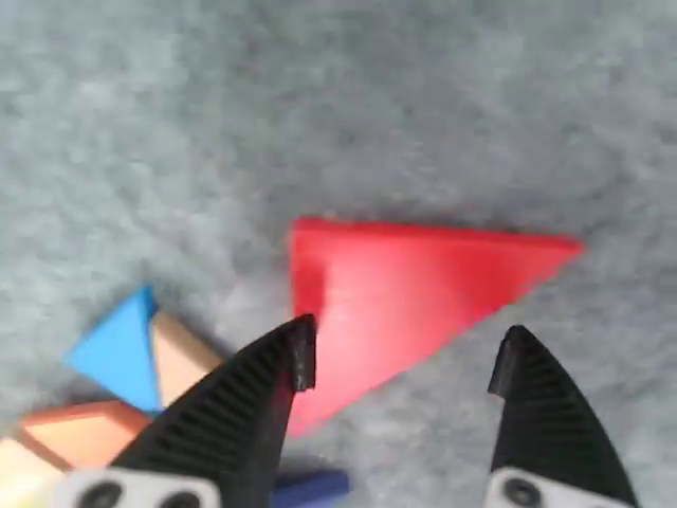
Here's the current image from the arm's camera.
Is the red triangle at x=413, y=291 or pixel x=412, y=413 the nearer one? The red triangle at x=413, y=291.
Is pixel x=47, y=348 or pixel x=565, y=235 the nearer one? Pixel x=565, y=235.
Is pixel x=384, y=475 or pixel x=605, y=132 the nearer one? Pixel x=605, y=132.
